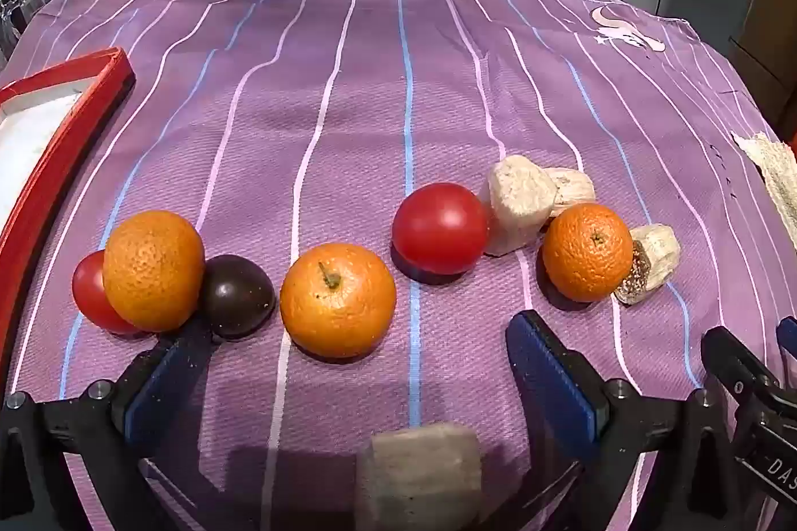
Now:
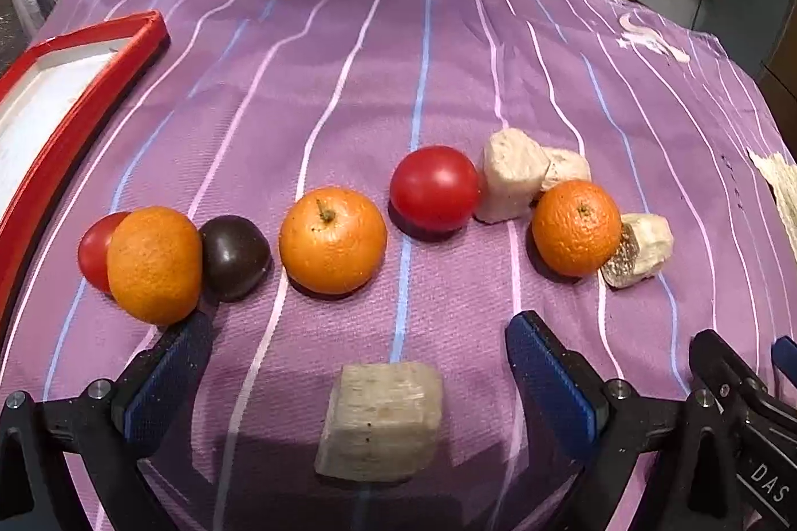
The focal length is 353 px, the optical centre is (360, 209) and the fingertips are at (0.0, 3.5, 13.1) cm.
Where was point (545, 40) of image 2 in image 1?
[526, 46]
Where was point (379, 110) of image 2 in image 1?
[367, 140]
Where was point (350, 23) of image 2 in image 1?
[324, 45]
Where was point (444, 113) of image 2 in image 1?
[437, 138]
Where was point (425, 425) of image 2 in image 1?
[466, 487]
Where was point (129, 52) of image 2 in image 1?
[93, 93]
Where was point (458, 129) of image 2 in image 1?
[454, 156]
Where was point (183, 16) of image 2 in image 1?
[147, 50]
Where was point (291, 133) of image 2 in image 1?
[276, 173]
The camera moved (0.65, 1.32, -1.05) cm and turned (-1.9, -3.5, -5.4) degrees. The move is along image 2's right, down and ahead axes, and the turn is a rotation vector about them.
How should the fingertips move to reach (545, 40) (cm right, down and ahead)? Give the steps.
Match in image 1: (526, 46)
Lens distortion: too large to triangulate
Depth by eye ~ 21.6 cm
Right of the camera ~ 14.0 cm
Down from the camera ~ -12.7 cm
From the fingertips = (right, down, depth) - fingertips = (14.0, -12.7, 21.6) - (0.0, 3.5, 13.1) = (14.0, -16.2, 8.5) cm
Is that point where the fingertips would close? no
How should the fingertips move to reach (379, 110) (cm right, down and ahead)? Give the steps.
Match in image 1: (367, 140)
Lens distortion: too large to triangulate
Depth by eye ~ 16.8 cm
Right of the camera ~ 0.9 cm
Down from the camera ~ -4.9 cm
From the fingertips = (right, down, depth) - fingertips = (0.9, -4.9, 16.8) - (0.0, 3.5, 13.1) = (0.9, -8.4, 3.7) cm
Is that point where the fingertips would close? no
